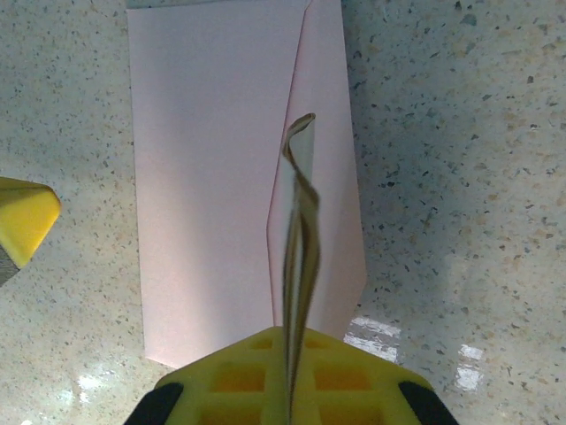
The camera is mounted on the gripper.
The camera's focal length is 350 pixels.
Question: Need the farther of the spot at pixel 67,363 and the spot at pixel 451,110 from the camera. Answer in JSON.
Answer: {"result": "spot at pixel 67,363"}

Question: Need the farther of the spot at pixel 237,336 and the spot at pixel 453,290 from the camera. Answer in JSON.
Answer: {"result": "spot at pixel 237,336"}

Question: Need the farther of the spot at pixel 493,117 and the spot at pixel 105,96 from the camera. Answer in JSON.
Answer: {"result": "spot at pixel 105,96"}

